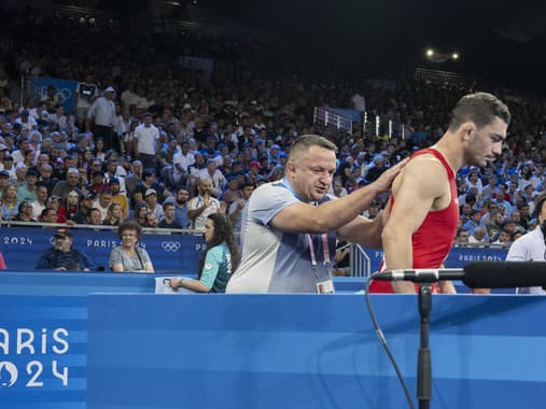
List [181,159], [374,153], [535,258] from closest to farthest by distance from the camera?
1. [535,258]
2. [181,159]
3. [374,153]

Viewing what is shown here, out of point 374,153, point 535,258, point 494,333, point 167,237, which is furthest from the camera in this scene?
point 374,153

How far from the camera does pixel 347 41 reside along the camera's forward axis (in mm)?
29666

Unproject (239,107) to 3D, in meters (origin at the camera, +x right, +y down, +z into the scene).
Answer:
(-0.83, -2.43, 20.75)

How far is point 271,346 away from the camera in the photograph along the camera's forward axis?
2483 millimetres

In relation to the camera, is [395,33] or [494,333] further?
[395,33]

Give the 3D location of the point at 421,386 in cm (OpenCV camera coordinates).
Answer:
(37, 45, 206)

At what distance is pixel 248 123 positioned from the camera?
755 inches

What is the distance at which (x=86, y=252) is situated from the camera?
11.2 meters

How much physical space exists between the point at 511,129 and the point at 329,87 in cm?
555

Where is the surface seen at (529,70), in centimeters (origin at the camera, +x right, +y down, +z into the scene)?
(982, -514, 3185)

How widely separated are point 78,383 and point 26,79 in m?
14.3

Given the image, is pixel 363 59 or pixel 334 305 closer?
pixel 334 305

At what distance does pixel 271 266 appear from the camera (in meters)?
3.35

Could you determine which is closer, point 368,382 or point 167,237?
point 368,382

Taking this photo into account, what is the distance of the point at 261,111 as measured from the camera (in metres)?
20.8

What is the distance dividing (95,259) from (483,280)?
378 inches

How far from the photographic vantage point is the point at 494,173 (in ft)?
65.0

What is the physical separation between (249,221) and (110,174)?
1043 cm

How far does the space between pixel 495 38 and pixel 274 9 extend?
8.71 m

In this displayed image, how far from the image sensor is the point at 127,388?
2653 millimetres

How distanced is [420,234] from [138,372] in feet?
4.46

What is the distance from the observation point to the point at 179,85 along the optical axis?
21.2 metres
